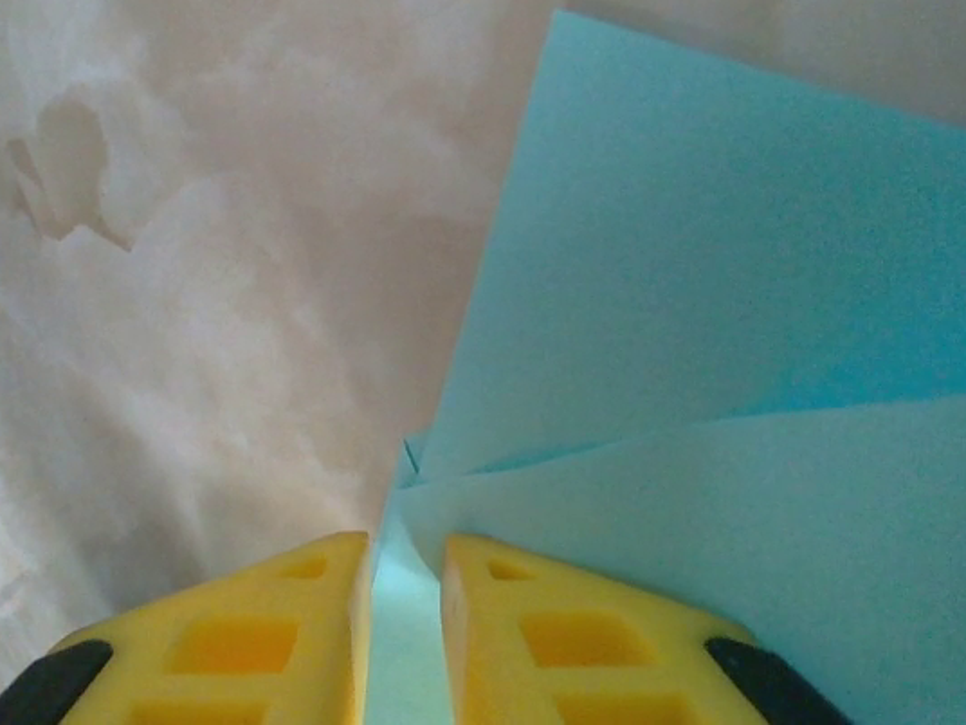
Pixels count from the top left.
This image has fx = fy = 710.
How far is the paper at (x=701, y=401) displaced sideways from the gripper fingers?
2.6 cm right
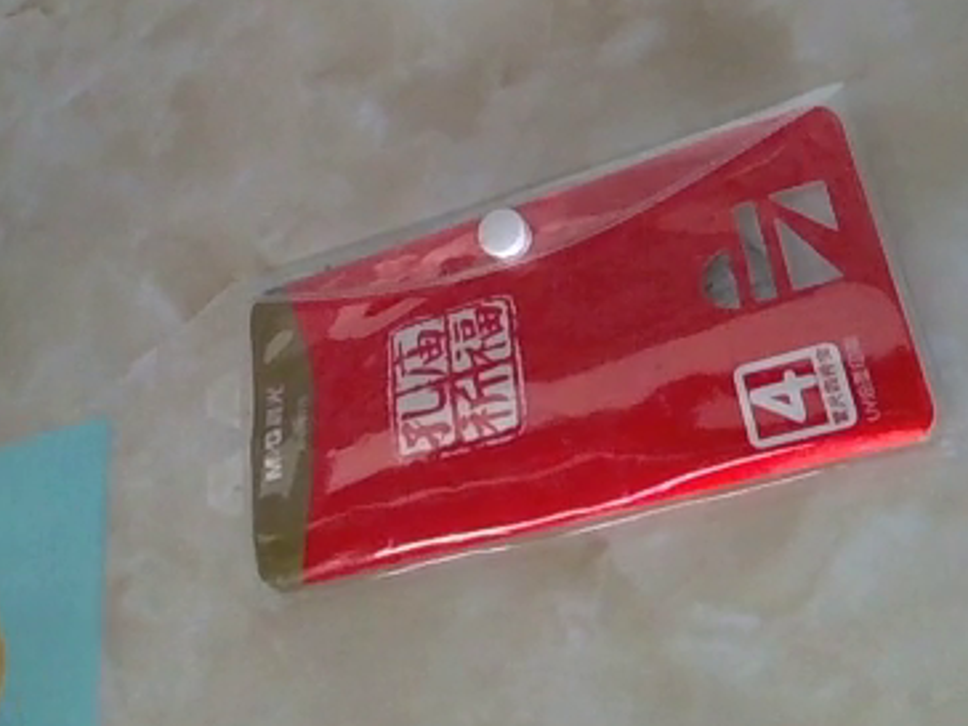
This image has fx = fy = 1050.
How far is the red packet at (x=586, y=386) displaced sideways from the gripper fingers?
1.8 cm right
